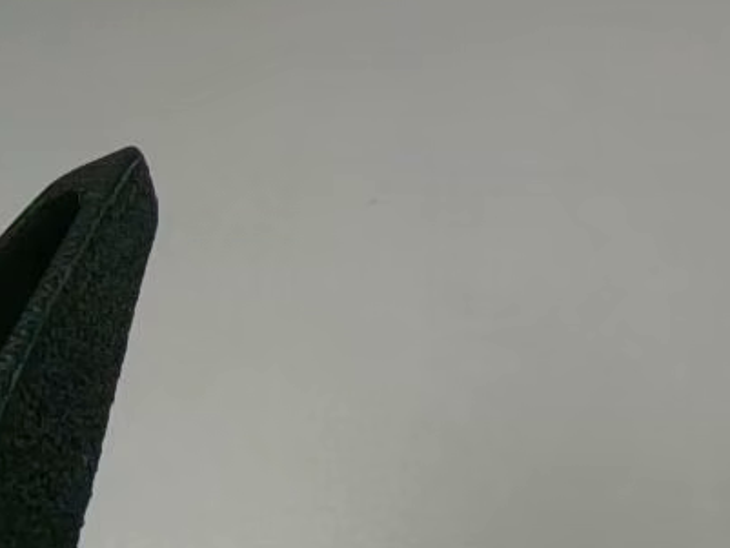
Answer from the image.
Query: I need to know which is nearer the camera, point (284,477) or point (368,181). Return JSON.
Result: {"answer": "point (284,477)"}
Query: Need depth of point (437,274) from the camera. Use millimetres. Return JSON.
Result: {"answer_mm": 307}
Query: Which one is more distant from the lens: point (592,461) or point (334,212)? Return JSON.
Result: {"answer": "point (334,212)"}
Query: Can you tell if point (456,366) is more than 500 millimeters away from the camera? Return JSON.
Result: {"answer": false}
Query: From the camera, how far is point (294,330), in millimetres? Return JSON.
Result: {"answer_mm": 299}
